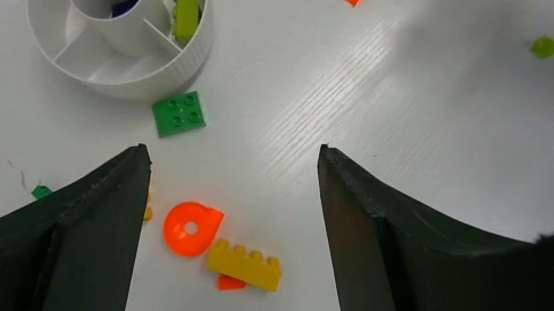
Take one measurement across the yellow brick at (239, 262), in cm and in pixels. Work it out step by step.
Actual span: about 6.5 cm
Endpoints: (208, 252), (280, 276)
Span in the image = sqrt((280 - 208)^2 + (276 - 252)^2) = 76 px
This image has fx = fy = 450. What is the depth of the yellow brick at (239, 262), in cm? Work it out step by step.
Distance = focal length * actual span / span in the image = 450 * 6.5 / 76 = 38.5 cm
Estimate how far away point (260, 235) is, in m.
0.411
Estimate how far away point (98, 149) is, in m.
0.430
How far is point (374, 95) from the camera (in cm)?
43.5
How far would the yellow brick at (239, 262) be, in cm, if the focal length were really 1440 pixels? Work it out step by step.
Distance = focal length * actual span / span in the image = 1440 * 6.5 / 76 = 123.2 cm
